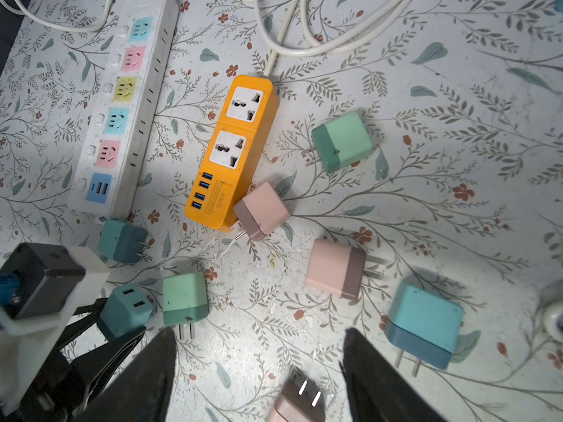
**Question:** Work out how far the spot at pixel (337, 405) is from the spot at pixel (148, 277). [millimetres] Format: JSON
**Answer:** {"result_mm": 235}

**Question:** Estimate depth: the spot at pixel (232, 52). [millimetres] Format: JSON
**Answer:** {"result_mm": 303}

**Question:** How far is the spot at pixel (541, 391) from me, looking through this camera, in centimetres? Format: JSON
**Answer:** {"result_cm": 19.4}

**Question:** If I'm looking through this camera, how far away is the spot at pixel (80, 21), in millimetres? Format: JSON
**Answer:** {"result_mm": 385}

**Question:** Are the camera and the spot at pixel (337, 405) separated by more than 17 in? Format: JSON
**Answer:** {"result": false}

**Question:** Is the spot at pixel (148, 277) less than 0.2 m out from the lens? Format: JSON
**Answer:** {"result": false}

